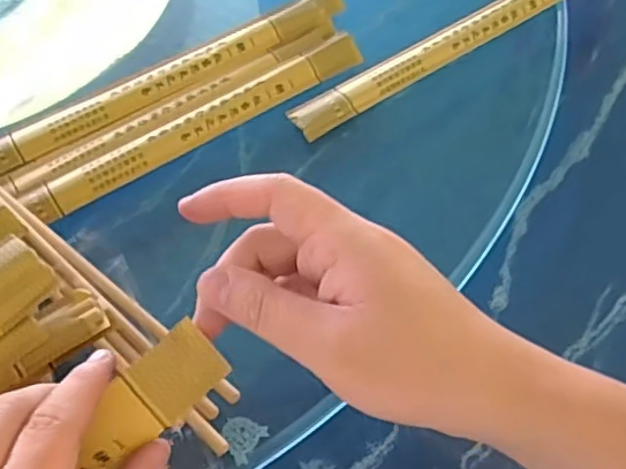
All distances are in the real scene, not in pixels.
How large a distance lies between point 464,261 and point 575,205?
10.5 centimetres

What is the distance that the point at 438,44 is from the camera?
0.468 meters

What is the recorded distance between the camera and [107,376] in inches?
10.91

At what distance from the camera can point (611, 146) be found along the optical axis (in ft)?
1.517

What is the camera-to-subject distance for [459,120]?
45.6 cm

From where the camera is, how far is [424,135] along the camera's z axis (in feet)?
1.503

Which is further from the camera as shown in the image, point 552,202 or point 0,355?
point 552,202

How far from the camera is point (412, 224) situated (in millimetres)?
413

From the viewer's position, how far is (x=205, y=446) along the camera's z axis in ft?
1.030

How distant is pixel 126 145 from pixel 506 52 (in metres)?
0.267

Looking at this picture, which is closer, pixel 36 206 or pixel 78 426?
pixel 78 426

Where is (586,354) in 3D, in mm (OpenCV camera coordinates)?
(157, 69, 378)

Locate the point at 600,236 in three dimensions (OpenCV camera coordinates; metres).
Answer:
(0.181, 0.002, 0.420)

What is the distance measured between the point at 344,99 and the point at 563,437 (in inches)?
10.43

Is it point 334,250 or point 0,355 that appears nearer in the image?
point 334,250

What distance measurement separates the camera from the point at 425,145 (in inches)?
17.83

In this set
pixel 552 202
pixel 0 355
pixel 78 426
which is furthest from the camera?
pixel 552 202

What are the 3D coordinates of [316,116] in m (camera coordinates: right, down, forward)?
(0.003, -0.075, 0.438)

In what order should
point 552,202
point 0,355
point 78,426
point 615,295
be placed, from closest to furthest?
point 78,426 → point 0,355 → point 615,295 → point 552,202

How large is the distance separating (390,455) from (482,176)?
17.9 cm

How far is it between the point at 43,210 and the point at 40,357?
124 mm

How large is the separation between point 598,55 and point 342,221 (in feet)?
1.152

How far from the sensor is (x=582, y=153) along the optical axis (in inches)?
18.19
